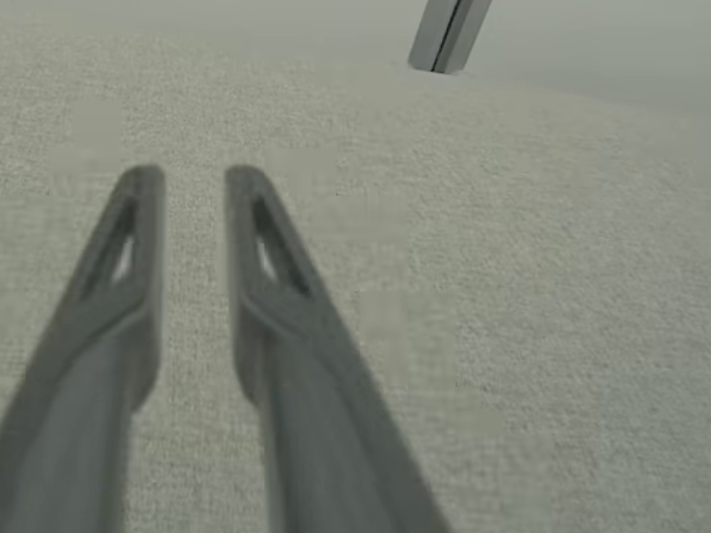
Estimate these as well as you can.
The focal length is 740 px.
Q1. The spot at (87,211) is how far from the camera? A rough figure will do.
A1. About 27 cm.

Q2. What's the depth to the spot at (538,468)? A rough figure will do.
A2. About 25 cm.

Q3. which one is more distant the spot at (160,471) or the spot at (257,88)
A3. The spot at (257,88).

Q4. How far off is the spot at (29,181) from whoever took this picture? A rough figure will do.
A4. About 27 cm.

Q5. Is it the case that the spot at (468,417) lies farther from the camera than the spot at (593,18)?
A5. No.

